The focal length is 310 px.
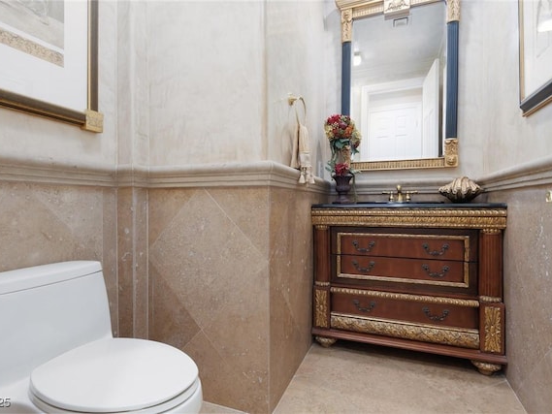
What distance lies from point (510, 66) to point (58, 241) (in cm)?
221

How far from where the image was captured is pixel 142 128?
58.0 inches

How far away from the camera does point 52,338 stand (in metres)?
0.99

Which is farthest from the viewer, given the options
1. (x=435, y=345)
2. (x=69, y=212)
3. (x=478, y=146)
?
(x=478, y=146)

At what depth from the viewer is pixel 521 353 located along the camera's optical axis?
4.62 feet

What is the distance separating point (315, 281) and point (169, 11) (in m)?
1.64

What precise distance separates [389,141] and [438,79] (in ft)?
1.67

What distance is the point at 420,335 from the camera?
1.73m

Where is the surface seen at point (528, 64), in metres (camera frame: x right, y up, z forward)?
(1.06, 0.60, 1.35)

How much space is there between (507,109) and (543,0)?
0.51 m

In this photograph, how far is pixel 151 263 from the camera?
148cm

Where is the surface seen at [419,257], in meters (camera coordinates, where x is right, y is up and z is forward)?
(0.79, -0.28, 1.76)

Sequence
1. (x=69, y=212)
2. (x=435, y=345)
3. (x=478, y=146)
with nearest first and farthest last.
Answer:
(x=69, y=212) < (x=435, y=345) < (x=478, y=146)

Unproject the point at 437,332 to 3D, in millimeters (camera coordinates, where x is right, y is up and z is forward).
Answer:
(863, -673, 1707)

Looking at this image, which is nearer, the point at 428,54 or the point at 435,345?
the point at 435,345

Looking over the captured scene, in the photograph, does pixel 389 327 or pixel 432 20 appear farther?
pixel 432 20

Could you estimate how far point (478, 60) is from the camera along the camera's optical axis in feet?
6.71

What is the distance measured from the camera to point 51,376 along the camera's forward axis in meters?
0.84

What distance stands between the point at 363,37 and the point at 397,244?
156 cm

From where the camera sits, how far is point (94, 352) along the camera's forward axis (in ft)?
3.29

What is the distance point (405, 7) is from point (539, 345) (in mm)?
2159

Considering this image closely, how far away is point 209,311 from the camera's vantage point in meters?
1.37

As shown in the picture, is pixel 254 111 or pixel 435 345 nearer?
pixel 254 111
